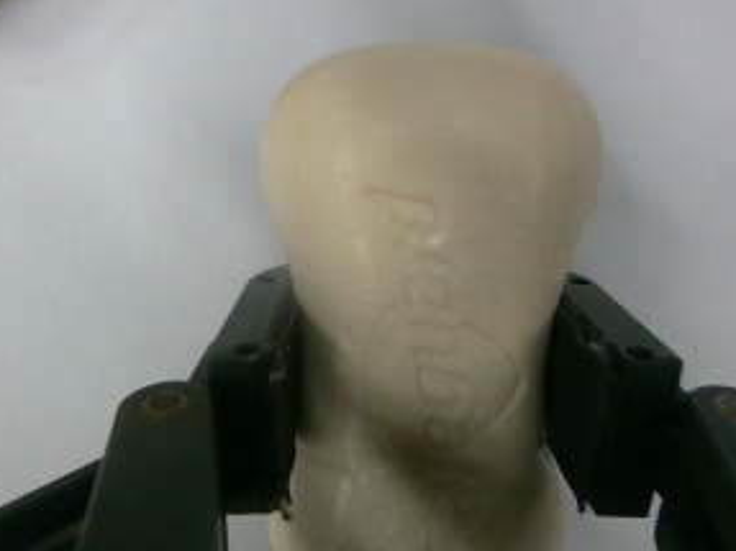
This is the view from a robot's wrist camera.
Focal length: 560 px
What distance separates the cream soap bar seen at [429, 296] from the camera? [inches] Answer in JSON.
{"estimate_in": 2.9}
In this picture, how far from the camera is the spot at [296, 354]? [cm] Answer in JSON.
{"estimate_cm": 8.3}
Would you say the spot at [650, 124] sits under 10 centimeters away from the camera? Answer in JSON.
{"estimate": false}
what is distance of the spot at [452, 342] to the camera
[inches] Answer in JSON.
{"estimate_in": 3.0}
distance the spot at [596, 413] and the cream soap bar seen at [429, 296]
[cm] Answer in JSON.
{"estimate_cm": 2.7}
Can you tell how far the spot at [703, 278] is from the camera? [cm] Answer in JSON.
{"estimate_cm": 15.7}
